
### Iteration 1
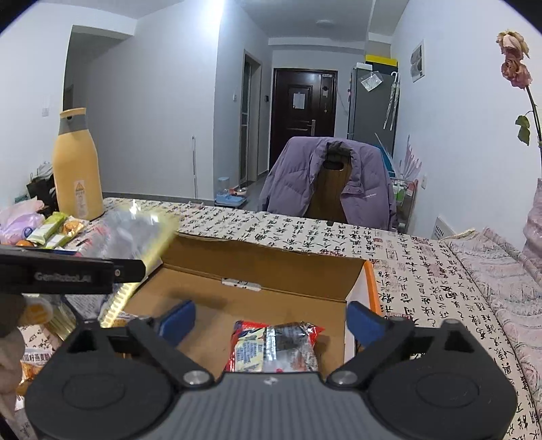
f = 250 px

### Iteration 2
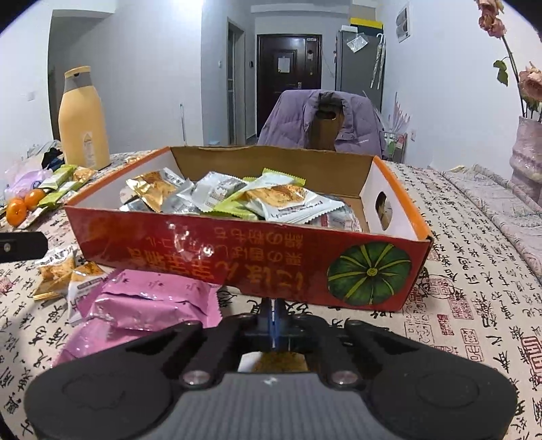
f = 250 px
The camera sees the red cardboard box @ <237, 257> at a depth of seventeen centimetres.
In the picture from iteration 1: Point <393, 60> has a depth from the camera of two hundred thirteen centimetres.
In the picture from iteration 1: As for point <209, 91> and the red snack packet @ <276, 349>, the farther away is point <209, 91>.
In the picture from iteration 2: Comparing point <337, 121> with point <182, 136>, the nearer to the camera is point <337, 121>.
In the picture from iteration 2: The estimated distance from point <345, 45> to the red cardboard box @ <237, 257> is three hundred seven centimetres.
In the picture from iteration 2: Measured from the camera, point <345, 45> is two hundred eight centimetres away.
